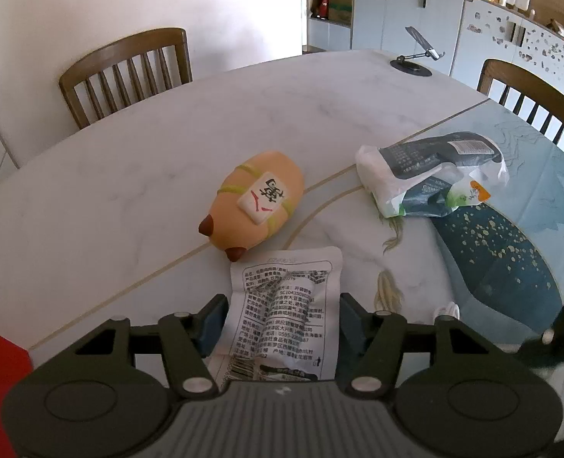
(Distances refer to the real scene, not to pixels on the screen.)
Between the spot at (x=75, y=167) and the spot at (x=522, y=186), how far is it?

50.8 cm

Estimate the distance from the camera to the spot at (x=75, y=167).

26.7 cm

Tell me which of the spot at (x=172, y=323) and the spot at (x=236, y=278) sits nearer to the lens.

the spot at (x=172, y=323)

